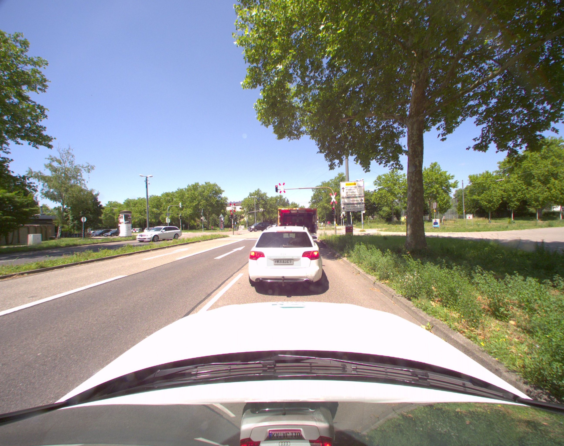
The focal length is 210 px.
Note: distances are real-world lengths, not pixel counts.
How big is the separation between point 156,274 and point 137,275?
56 cm

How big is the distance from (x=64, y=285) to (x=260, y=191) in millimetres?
73727

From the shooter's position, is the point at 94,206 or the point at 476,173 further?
the point at 476,173

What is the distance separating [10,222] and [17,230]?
0.89 metres

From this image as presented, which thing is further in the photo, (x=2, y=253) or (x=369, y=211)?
(x=369, y=211)

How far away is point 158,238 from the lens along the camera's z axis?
797 inches

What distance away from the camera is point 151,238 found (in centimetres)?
1985

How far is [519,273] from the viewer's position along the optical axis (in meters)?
5.01

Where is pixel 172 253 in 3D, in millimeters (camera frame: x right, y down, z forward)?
(-6161, 1688, 11430)

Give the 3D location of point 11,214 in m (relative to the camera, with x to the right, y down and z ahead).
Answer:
(-29.92, -0.79, 23.01)

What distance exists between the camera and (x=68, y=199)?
30.6 metres

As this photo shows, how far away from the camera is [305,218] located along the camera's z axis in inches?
537

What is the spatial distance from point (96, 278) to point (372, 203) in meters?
62.0

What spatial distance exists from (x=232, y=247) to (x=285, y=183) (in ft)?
46.2

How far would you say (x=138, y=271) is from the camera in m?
7.11

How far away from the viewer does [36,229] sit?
1184 inches

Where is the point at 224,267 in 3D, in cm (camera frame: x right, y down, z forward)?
(-212, 156, 726)

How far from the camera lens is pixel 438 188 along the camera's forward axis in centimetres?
4625

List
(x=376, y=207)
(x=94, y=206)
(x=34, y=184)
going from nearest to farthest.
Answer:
(x=34, y=184) → (x=94, y=206) → (x=376, y=207)

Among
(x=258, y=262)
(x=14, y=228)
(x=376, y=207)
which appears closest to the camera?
(x=258, y=262)

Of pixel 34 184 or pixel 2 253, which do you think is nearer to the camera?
pixel 2 253

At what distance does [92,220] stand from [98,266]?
121 ft

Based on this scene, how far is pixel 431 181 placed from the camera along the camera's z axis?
52.0 meters
